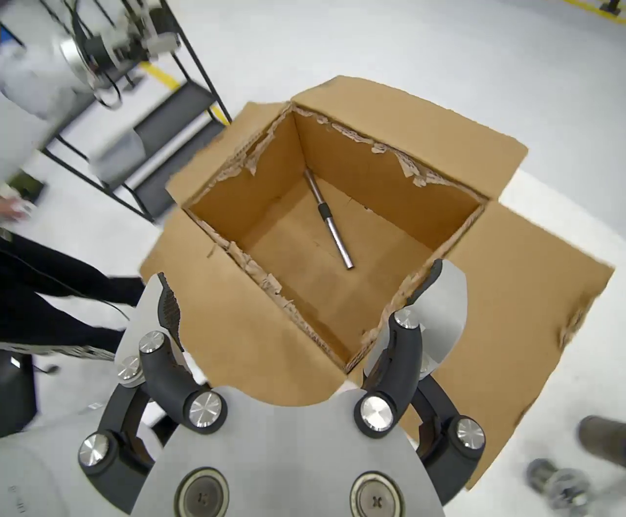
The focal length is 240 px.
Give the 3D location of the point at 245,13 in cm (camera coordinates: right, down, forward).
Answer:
(-50.6, -236.4, 213.0)

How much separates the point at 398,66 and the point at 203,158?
5.625 feet

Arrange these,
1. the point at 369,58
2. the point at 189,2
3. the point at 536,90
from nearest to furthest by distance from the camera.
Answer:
1. the point at 536,90
2. the point at 369,58
3. the point at 189,2

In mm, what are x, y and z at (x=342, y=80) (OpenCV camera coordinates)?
(68, -271, 350)

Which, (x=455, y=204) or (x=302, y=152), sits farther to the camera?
(x=302, y=152)

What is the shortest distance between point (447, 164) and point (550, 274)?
154 millimetres

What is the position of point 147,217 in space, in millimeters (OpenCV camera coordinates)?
(-891, -227, 1391)

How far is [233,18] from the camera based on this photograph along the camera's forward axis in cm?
214.6

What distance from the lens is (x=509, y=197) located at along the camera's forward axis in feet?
1.240

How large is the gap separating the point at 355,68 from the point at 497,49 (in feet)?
2.975

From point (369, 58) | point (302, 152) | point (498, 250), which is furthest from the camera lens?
point (369, 58)

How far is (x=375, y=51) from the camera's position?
5.030 feet

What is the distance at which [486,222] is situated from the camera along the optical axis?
9.31 inches

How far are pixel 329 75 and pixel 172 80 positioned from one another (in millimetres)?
1378

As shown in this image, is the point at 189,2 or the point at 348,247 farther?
the point at 189,2

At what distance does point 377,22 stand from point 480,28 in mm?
727

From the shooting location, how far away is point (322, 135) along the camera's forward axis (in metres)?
0.371

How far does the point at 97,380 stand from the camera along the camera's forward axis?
47.12 inches

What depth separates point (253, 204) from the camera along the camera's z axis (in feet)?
1.457

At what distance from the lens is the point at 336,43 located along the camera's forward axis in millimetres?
1662

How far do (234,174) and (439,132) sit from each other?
0.296 m

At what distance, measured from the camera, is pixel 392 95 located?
1.045 feet

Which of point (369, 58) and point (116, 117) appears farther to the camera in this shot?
point (116, 117)
